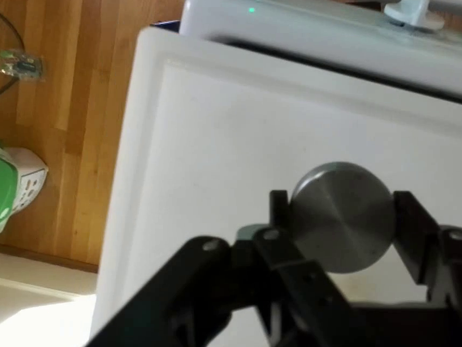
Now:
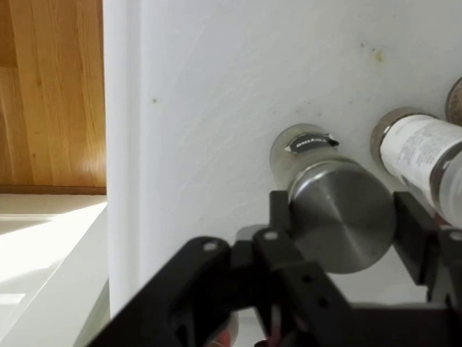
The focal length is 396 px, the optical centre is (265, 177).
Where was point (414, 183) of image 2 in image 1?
out of view
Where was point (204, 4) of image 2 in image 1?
hidden
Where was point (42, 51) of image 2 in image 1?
[104, 146]
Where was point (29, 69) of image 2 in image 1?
[90, 160]
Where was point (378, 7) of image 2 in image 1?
hidden
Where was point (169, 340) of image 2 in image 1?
on the gripper
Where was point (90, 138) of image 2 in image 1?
hidden
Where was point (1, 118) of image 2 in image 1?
[57, 195]
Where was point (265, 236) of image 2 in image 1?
on the gripper
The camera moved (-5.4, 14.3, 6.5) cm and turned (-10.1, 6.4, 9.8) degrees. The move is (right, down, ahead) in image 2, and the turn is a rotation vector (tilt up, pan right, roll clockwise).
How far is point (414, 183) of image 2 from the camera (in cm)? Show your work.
In image 1: out of view, so can't triangulate
Depth by eye ≈ 20.3 cm
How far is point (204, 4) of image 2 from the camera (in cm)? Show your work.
In image 1: hidden, so can't triangulate
Depth by eye ≈ 22.0 cm
